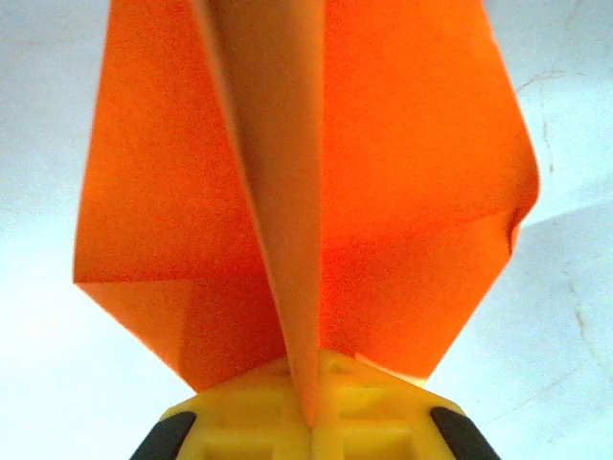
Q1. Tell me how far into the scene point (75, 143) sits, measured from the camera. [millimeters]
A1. Its depth is about 104 millimeters.

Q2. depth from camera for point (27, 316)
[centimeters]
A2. It's 11.2 centimeters away.

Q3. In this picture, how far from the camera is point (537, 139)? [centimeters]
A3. Around 14.3 centimeters.

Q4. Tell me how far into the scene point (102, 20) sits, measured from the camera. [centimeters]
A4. Its depth is about 9.9 centimeters.

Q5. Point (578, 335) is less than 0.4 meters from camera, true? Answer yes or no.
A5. yes

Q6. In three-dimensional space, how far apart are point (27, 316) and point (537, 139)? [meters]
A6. Just about 0.185 meters.

